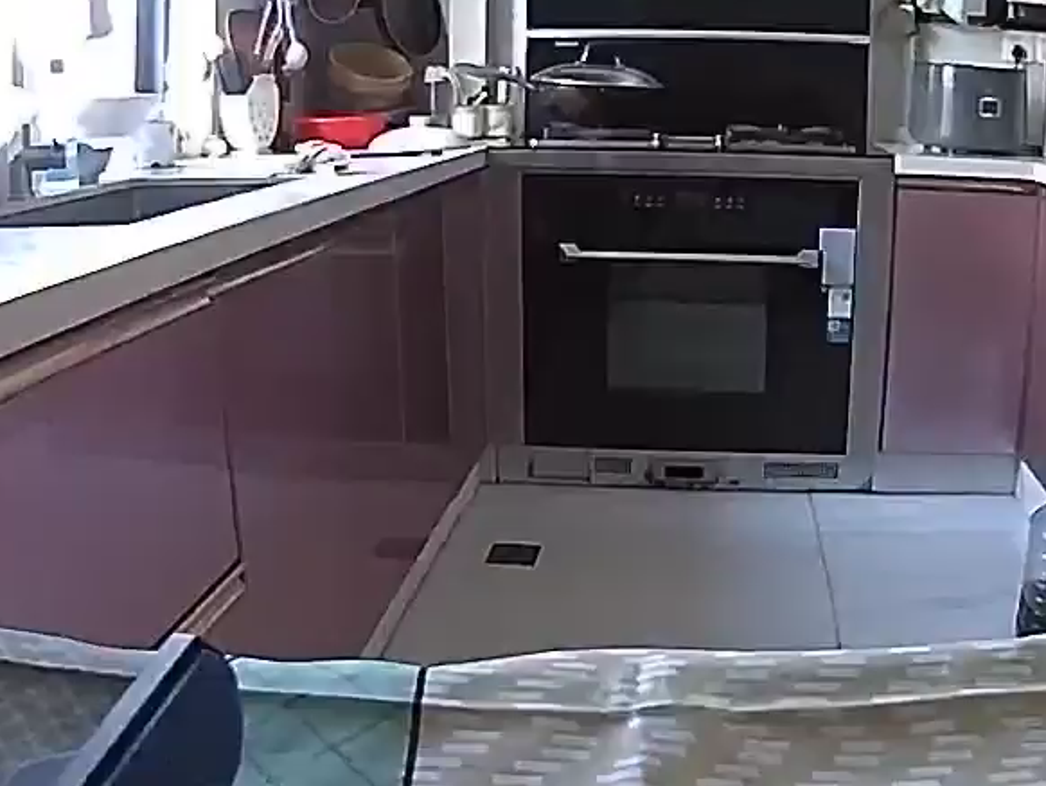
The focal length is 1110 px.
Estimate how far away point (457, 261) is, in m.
2.33
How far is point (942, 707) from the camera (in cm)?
38.7
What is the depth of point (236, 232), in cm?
114.0
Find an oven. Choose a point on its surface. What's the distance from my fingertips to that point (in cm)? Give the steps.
Where the fingertips would meet: pixel (680, 613), depth ≈ 13.1 cm
Oven: pixel (700, 308), depth ≈ 249.5 cm
Forward = object depth - fingertip depth = 249.5 - 13.1 = 236.4 cm
Right of the fingertips ≈ 3.9 cm
Down from the fingertips ≈ -7.1 cm
Straight-line distance = sqrt(forward^2 + right^2 + down^2) = sqrt(236.4^2 + 3.9^2 + (-7.1)^2) = 236.5 cm
